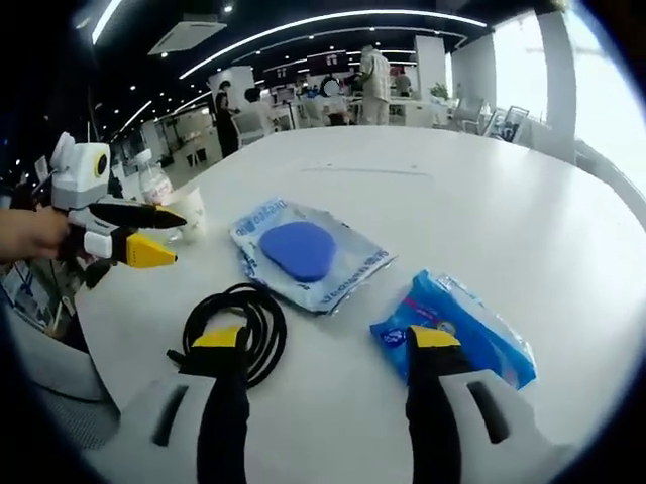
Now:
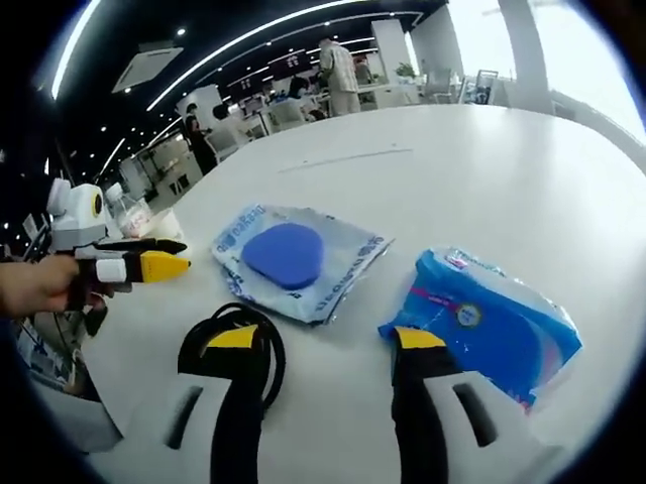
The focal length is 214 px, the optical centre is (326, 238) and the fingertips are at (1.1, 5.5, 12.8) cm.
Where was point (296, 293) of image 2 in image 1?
[305, 285]
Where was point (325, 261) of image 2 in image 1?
[335, 262]
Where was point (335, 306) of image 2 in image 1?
[338, 302]
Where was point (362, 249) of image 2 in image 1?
[369, 259]
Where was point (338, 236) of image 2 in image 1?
[350, 243]
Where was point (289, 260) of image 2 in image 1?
[302, 255]
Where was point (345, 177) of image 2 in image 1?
[364, 189]
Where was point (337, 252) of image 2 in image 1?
[347, 257]
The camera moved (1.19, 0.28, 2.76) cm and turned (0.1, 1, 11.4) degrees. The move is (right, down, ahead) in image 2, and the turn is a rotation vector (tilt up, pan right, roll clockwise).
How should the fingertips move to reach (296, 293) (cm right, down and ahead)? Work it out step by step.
Match in image 1: (305, 285)
Lens distortion: too large to triangulate
Estimated depth ≈ 17.9 cm
Right of the camera ≈ -2.6 cm
Down from the camera ≈ 4.8 cm
From the fingertips = (right, down, depth) - fingertips = (-2.6, 4.8, 17.9) - (1.1, 5.5, 12.8) = (-3.7, -0.7, 5.1) cm
Between the fingers? no
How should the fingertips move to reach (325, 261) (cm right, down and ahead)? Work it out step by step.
Match in image 1: (335, 262)
Lens distortion: small
Corrected for the turn = (335, 262) rotated by (-0.1, -1, -11.4) degrees = (336, 260)
Disparity in x = 336 - 325 = 11 px
Pixels from centre = 336 - 326 = 10 px
Depth = (focal length * move right - pixels from centre * move ahead) / disparity = (214 * 1.19 - 10 * 2.76) / 11 = (254.66 - 27.6) / 11 = 227.06 / 11 = 20.6 cm
Right of the camera = (x - centre x) * depth / focal length = (325 - 326) * 20.6 / 214 = -0.1 cm
Down from the camera = (y - centre y) * depth / focal length = (261 - 238) * 20.6 / 214 = 2.2 cm
From the fingertips = (right, down, depth) - fingertips = (-0.1, 2.2, 20.6) - (1.1, 5.5, 12.8) = (-1.2, -3.3, 7.8) cm
Between the fingers? no
